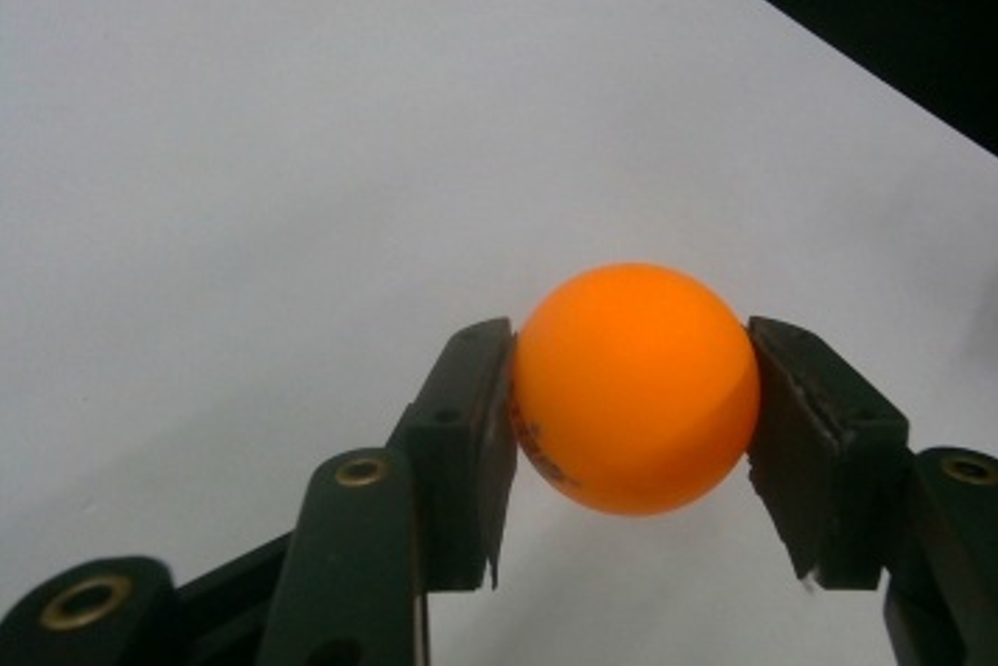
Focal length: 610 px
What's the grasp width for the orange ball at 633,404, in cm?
3.3
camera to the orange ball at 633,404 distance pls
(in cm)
7.3
